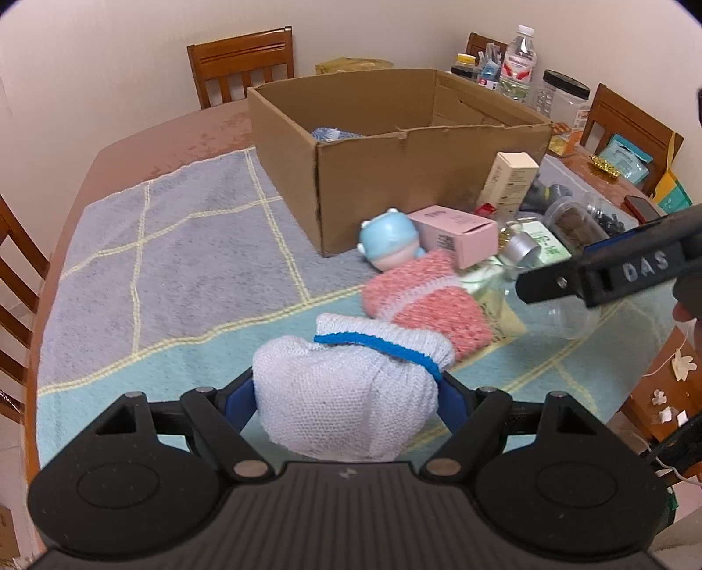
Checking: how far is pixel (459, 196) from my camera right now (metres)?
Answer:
0.291 metres
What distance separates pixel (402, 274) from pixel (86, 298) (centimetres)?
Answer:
29.6 centimetres
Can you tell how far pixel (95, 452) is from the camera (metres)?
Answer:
0.051 metres
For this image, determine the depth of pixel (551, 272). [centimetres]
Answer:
15.0 centimetres
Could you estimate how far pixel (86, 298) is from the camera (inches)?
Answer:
9.7 inches
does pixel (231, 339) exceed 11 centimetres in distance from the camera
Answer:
yes
